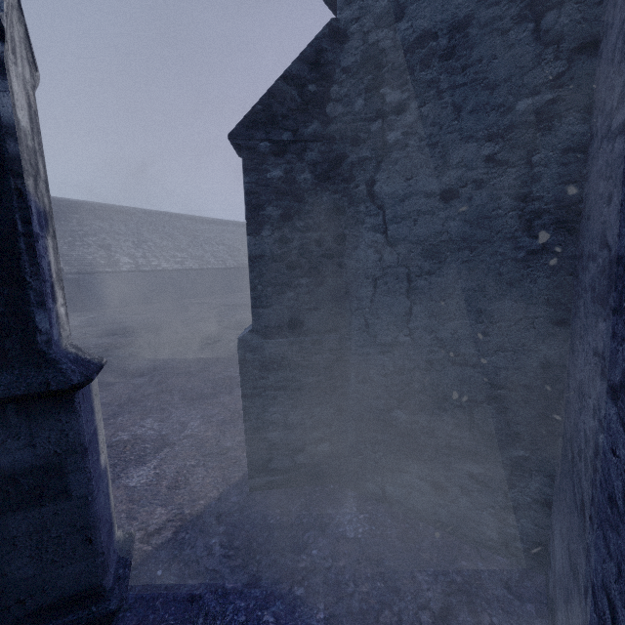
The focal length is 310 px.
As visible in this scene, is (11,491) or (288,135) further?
(288,135)

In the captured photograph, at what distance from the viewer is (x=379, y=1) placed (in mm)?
3393

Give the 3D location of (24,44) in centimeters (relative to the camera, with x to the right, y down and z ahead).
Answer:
(-226, -210, 245)

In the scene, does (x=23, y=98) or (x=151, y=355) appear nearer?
(x=23, y=98)

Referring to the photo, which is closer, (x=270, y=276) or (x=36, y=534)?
(x=36, y=534)

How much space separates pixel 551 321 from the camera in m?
2.93

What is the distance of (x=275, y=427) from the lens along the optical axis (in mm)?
4395

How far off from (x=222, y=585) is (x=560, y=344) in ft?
13.5

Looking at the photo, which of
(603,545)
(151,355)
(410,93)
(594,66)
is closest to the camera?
(603,545)

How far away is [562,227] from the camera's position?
2.79m

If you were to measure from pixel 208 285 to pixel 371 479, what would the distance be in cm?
3083

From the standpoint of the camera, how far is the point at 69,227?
25.1 meters

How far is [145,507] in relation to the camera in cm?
428

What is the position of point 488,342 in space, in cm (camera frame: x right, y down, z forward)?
(184, 31, 325)

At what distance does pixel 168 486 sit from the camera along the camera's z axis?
4.66m

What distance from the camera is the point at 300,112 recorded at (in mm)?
3799

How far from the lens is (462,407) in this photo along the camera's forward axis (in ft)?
11.5

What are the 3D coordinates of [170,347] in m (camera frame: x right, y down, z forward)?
(-5.72, 1.40, 12.59)

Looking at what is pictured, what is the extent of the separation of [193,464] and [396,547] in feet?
11.0

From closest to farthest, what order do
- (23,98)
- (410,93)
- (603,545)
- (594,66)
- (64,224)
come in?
(603,545)
(23,98)
(594,66)
(410,93)
(64,224)

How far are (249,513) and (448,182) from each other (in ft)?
15.4

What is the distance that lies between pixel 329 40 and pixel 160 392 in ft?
26.5

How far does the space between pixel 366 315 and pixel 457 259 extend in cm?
125
